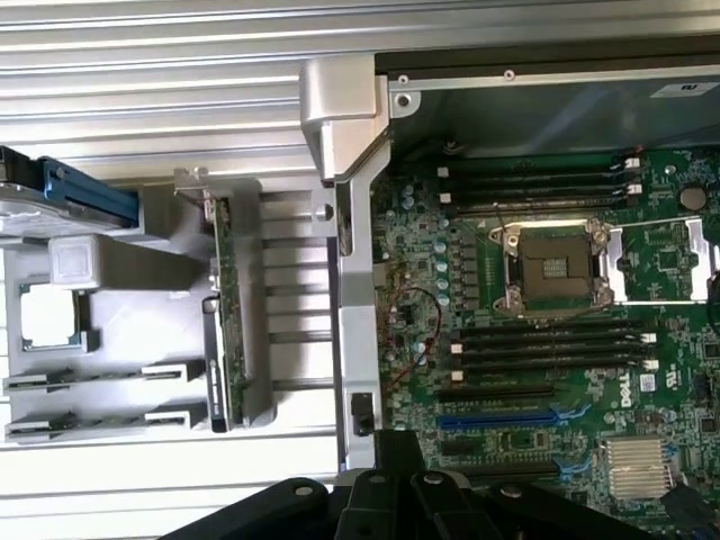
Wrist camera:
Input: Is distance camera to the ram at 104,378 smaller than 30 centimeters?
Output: no
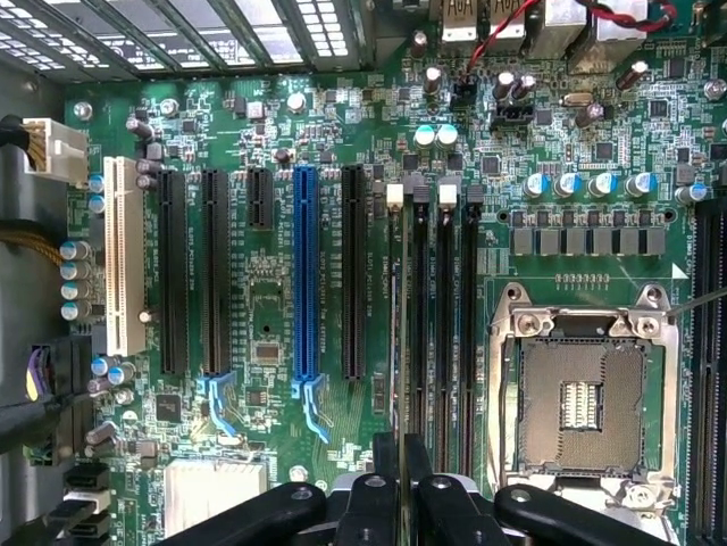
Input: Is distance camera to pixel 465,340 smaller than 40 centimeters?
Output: yes
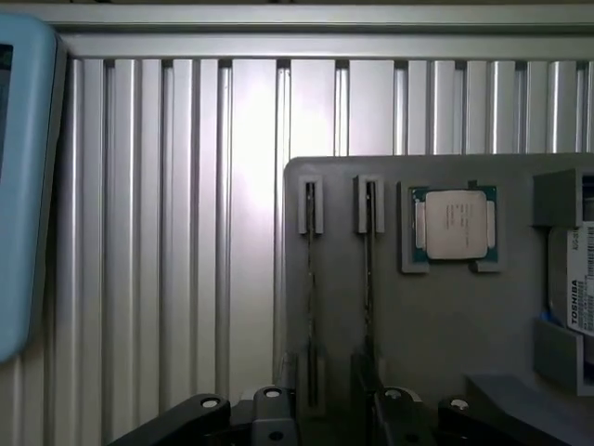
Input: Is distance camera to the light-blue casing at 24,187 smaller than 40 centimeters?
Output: yes
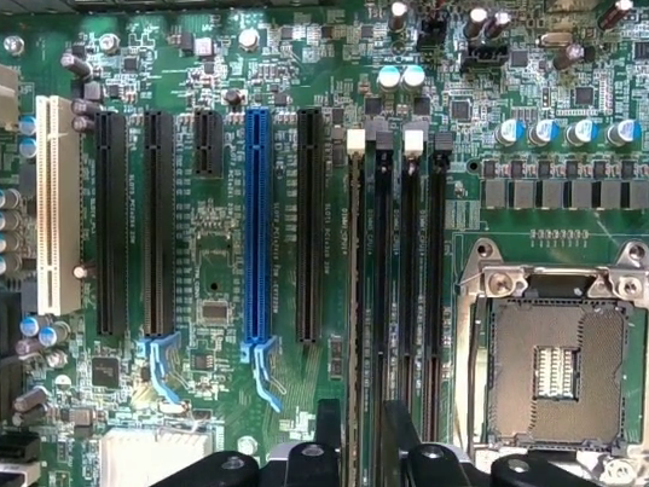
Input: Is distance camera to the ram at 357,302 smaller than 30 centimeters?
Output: yes
